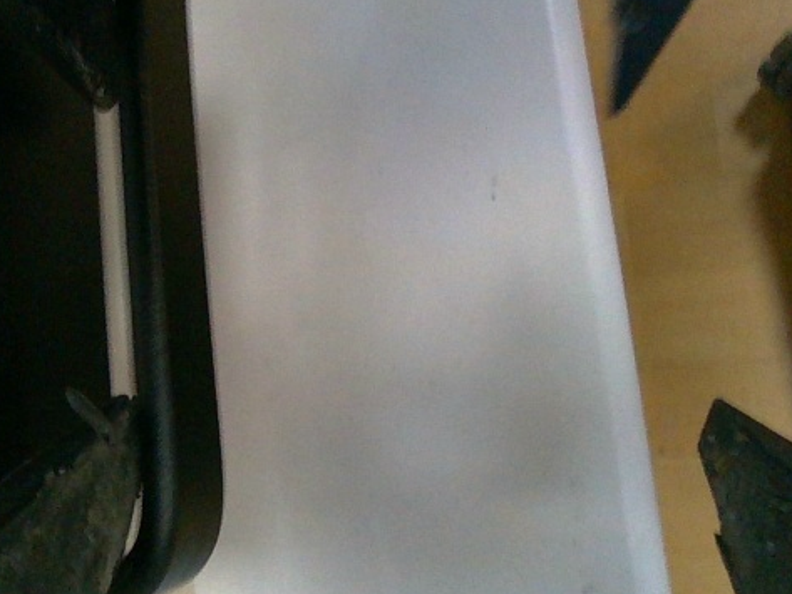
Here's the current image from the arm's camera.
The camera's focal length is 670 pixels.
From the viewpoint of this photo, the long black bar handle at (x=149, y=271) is 94 mm away.
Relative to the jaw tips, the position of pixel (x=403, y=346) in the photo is higher.
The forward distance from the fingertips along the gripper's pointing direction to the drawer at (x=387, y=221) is 166 mm.
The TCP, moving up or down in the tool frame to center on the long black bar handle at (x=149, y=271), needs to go 25 mm up.
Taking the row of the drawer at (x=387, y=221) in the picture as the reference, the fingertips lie below it.
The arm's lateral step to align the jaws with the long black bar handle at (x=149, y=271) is 37 mm left.
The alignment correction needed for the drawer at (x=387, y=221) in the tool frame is 5 mm right and 37 mm down.
